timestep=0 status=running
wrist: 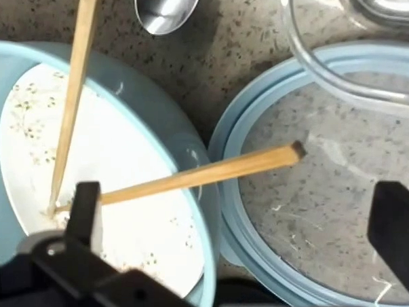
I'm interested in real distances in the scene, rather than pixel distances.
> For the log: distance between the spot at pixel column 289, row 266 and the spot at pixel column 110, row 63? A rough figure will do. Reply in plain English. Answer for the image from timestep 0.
About 7 inches apart.
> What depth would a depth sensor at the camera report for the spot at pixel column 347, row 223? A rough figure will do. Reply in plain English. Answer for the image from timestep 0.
Somewhere near 12 inches.
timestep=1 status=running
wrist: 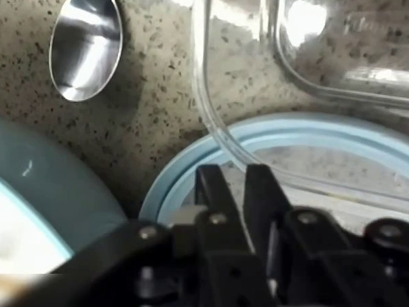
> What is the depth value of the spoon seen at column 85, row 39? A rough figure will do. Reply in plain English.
I'd say 9 inches.
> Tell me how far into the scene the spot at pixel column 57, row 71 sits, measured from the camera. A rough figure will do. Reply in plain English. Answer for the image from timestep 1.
10 inches or so.
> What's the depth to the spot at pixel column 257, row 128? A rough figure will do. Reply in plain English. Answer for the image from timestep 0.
I'd say 12 inches.
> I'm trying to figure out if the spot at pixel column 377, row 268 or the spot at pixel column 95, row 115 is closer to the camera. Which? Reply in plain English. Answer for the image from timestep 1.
The spot at pixel column 377, row 268 is nearer.
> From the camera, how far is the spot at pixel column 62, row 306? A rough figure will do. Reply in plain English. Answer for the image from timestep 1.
It's 4 inches away.
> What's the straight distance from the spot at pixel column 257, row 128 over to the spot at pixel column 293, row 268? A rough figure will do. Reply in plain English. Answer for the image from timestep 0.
The distance is about 4 inches.
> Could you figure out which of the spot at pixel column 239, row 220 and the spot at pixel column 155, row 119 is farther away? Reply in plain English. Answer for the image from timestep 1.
The farther one is the spot at pixel column 155, row 119.
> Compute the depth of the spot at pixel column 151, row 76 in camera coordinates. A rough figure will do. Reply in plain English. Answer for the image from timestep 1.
Depth: 10 inches.
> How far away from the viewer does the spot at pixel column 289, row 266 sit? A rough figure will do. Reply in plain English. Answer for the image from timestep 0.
The spot at pixel column 289, row 266 sits about 14 inches away.
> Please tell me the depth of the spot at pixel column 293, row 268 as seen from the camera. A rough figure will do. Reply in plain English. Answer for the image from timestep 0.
That's 14 inches.
